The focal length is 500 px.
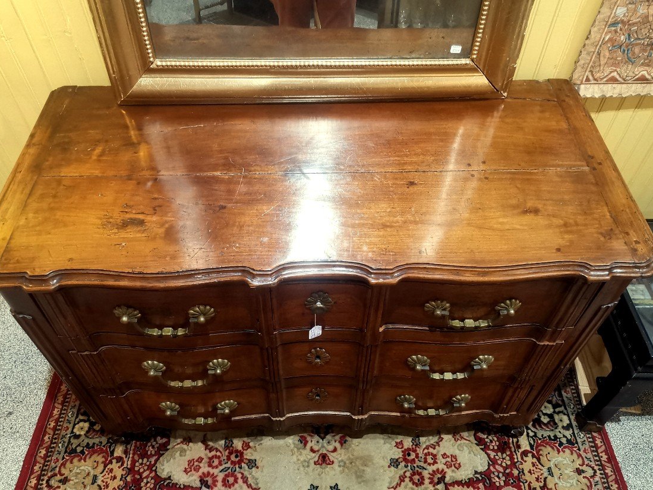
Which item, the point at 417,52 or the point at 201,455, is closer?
the point at 417,52

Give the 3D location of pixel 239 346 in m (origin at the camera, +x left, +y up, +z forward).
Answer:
(0.22, -0.25, 1.26)

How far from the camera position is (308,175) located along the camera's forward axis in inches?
45.9

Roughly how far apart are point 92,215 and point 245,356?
50 cm

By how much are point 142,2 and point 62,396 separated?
131 cm

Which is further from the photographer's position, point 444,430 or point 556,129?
point 444,430

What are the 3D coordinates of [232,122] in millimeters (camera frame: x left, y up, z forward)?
(239, 311, 1280)

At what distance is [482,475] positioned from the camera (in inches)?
62.5

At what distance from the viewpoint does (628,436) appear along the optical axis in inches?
65.6

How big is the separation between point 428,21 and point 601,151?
53 centimetres

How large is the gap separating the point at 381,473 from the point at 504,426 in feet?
1.45

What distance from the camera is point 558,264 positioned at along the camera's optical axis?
103cm

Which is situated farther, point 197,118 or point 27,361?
point 27,361

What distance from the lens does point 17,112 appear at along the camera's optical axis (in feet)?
4.83

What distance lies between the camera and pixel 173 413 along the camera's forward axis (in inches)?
57.1

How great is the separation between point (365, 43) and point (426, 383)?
0.92 meters

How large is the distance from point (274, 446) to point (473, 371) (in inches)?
28.0

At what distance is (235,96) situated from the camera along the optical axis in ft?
4.28

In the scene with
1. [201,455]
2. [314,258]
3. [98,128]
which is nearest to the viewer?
[314,258]

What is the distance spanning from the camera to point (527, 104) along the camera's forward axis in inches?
52.9

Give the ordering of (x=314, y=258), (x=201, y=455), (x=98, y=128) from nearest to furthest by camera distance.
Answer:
(x=314, y=258) < (x=98, y=128) < (x=201, y=455)

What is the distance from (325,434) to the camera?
5.47ft

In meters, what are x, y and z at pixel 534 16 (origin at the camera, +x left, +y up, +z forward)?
(-0.54, 0.60, 1.32)
